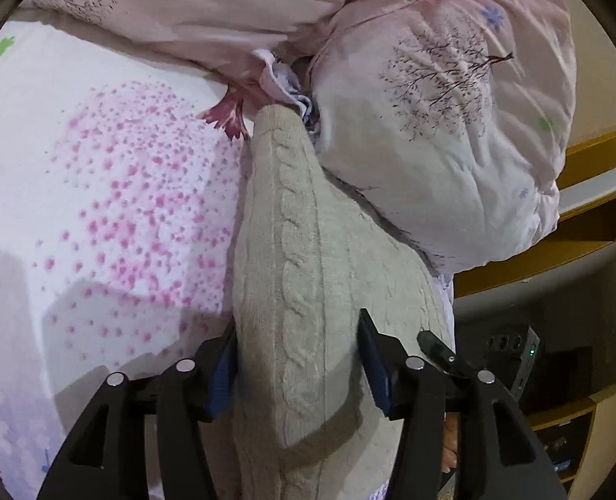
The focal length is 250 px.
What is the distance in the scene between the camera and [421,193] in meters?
0.226

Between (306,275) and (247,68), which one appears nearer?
(306,275)

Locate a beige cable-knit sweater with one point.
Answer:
(298,272)

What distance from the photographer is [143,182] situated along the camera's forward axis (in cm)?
10.2

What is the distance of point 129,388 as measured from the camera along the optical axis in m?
0.060

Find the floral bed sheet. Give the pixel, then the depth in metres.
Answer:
(98, 191), 0.082 metres

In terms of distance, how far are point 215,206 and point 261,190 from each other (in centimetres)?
3.1

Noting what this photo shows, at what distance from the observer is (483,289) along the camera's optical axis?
1351 mm

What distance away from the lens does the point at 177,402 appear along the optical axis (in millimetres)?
57

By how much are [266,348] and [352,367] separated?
38 millimetres

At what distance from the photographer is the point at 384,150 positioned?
7.59 inches

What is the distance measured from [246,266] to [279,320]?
31 millimetres

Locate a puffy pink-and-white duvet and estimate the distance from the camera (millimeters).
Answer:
[445,130], 169 millimeters

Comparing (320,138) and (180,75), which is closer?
(180,75)

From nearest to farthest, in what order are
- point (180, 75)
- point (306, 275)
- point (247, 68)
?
point (306, 275) < point (180, 75) < point (247, 68)

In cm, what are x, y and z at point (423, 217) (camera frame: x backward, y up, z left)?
(-26.4, 3.7, -13.1)

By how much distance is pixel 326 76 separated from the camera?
168mm

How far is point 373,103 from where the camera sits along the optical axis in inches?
6.49

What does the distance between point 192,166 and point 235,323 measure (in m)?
0.090

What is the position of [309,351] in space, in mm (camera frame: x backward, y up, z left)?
(-89, -38, -1)
